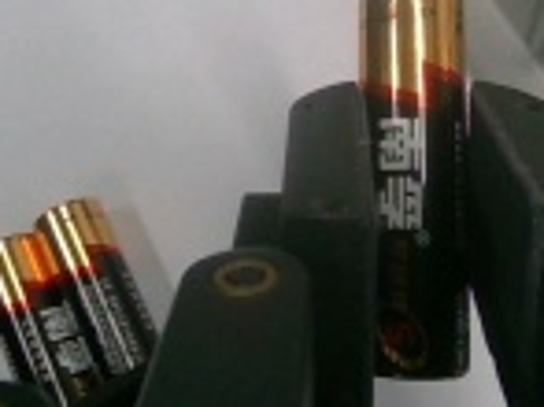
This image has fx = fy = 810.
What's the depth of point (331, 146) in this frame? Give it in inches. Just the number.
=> 3.3
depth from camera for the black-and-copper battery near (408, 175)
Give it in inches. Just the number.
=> 3.6
